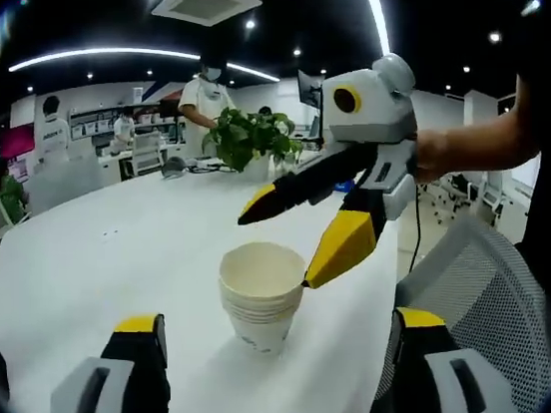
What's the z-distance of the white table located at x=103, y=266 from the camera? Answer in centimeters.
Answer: 30.0 centimeters
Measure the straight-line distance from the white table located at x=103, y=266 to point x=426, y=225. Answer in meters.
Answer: 3.086 meters
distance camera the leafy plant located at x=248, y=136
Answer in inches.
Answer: 28.6 inches
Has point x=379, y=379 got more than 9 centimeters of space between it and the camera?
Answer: Yes
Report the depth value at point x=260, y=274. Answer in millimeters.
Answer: 185 millimeters
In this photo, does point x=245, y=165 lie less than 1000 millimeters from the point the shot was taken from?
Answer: Yes
